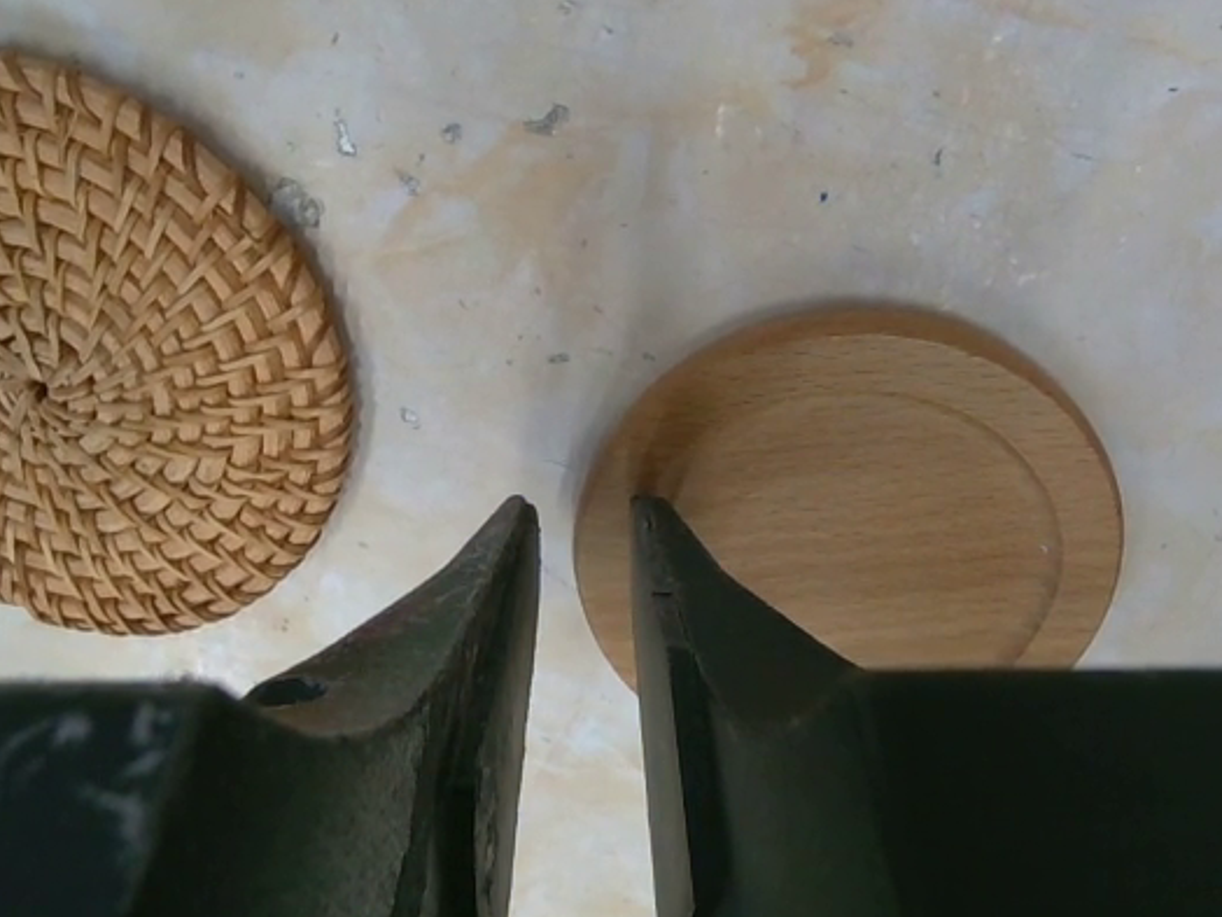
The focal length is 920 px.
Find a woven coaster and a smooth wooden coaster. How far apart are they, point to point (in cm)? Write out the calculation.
Woven coaster: pixel (108, 376), depth ~ 15.3 cm
Smooth wooden coaster: pixel (875, 465), depth ~ 14.5 cm
Offset across the image ~ 12.8 cm
Depth offset = 15.3 - 14.5 = 0.8 cm
Distance = sqrt(offset across the image**2 + depth offset**2) = sqrt(12.8**2 + 0.8**2) = 12.8 cm
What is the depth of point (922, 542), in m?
0.150
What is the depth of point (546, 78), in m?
0.130
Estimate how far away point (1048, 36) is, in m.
0.121
